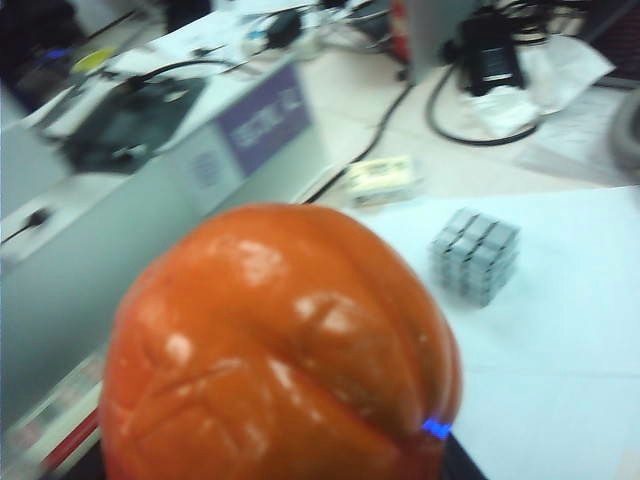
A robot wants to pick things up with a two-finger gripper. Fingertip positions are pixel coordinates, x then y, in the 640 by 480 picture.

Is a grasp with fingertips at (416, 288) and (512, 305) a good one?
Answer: No

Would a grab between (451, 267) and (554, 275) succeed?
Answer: No

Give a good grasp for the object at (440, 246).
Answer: [[428, 253], [524, 260]]

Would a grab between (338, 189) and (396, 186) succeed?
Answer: No

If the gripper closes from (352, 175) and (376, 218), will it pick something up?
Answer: No

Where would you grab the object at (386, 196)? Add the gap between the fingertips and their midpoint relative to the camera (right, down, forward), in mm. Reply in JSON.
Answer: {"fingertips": [[346, 189], [418, 174]], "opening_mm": 90, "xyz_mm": [66, -73, 561]}

